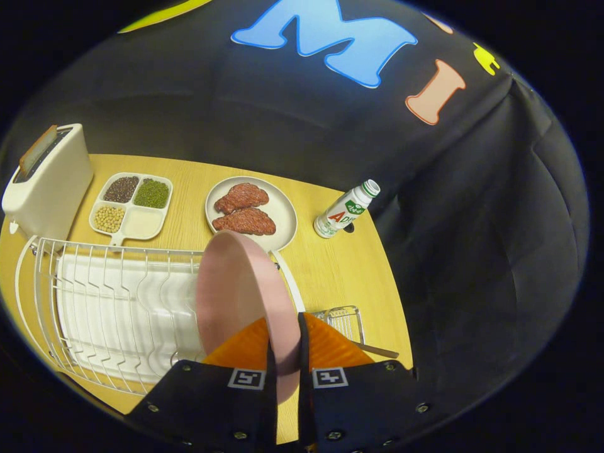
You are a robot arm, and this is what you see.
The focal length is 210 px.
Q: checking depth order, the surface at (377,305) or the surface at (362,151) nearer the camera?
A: the surface at (377,305)
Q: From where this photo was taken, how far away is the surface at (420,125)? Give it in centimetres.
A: approximately 47.8 centimeters
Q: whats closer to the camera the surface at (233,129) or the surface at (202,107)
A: the surface at (202,107)
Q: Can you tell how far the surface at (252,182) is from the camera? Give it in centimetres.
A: approximately 46.8 centimeters
